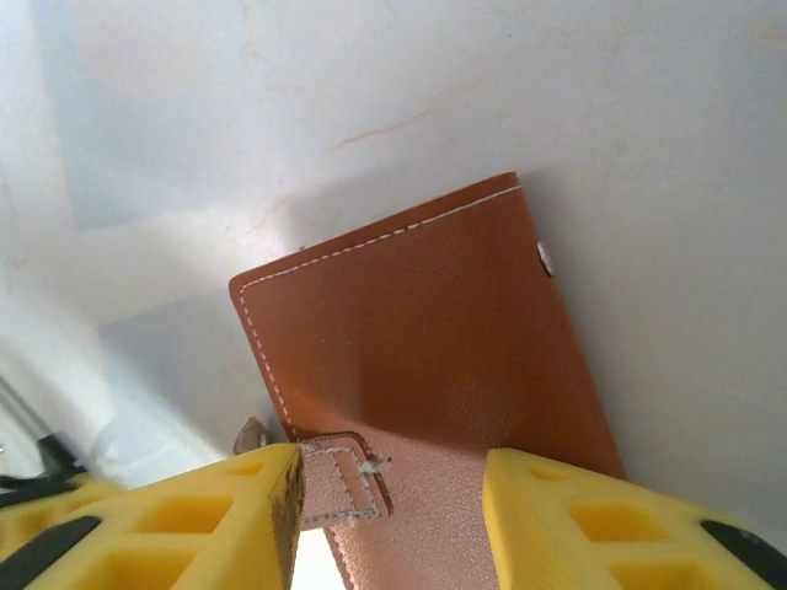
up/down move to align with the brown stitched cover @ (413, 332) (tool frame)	0.9 in up
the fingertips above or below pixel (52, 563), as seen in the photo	above
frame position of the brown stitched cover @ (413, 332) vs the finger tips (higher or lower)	higher
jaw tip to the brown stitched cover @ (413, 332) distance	1.0 in
